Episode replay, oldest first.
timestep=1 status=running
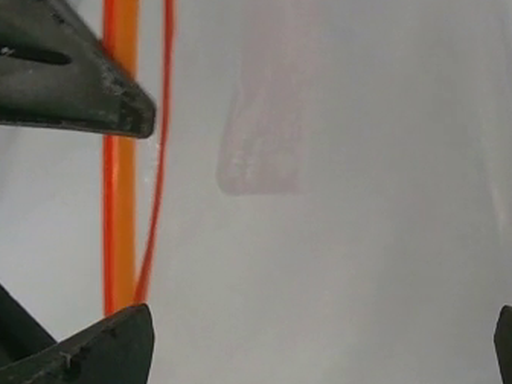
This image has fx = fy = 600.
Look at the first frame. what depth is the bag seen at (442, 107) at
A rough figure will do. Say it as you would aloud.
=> Forty centimetres.
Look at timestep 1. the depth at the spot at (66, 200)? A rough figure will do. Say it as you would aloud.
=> Fifty-four centimetres.
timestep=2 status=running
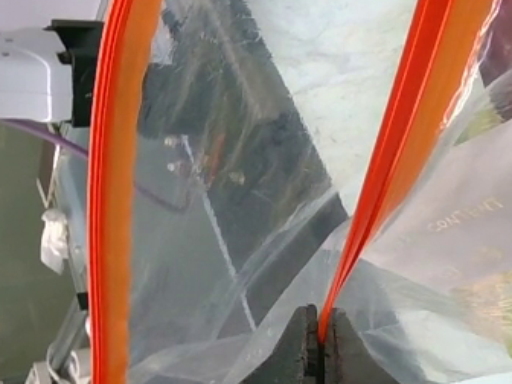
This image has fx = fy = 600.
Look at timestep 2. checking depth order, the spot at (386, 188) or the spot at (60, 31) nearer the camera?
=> The spot at (386, 188).
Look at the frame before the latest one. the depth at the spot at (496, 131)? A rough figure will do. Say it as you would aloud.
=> Thirty-eight centimetres.
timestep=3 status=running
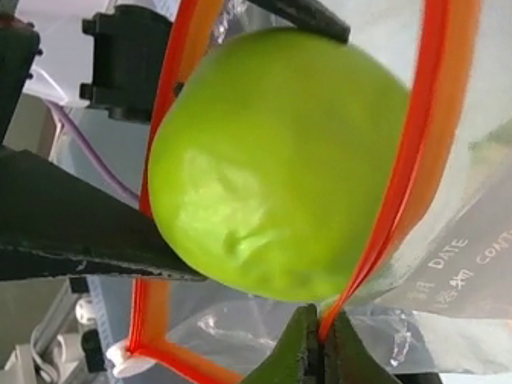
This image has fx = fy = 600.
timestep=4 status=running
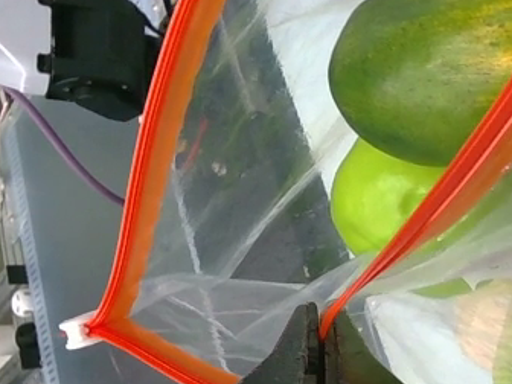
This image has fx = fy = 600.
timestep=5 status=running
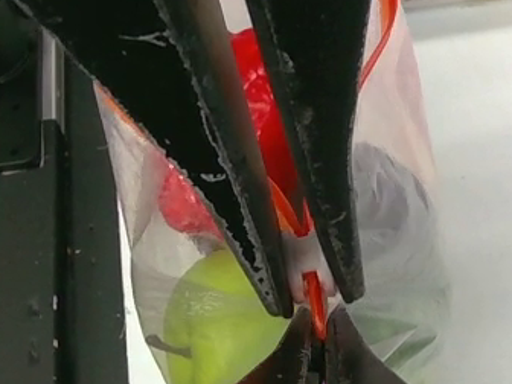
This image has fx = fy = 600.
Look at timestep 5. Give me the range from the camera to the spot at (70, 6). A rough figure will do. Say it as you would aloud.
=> Eight centimetres.
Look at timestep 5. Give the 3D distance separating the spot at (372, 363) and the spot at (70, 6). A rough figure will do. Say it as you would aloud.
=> Seven centimetres.
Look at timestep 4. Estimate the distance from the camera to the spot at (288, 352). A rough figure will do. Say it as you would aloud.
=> Eleven centimetres.
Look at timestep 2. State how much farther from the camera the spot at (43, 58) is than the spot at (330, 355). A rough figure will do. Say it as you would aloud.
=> Thirty-six centimetres.
